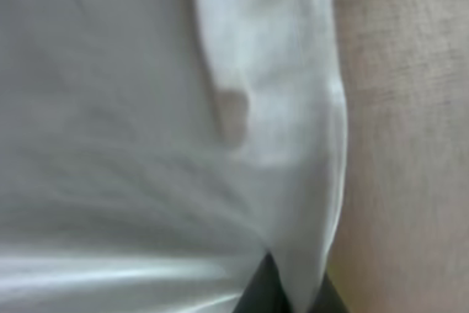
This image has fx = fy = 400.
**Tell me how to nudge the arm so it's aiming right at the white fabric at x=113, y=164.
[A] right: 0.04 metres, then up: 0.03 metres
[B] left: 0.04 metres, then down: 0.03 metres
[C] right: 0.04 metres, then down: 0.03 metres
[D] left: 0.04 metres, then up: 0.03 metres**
[D]

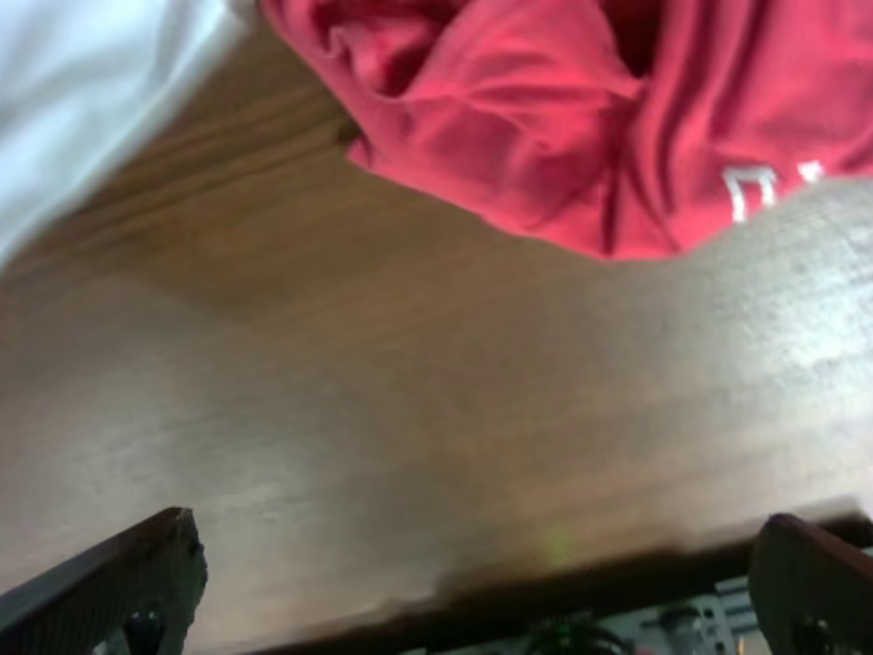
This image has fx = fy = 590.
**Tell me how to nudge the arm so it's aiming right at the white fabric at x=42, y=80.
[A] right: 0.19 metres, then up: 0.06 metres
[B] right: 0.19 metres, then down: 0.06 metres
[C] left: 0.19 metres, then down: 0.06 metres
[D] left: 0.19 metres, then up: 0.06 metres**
[D]

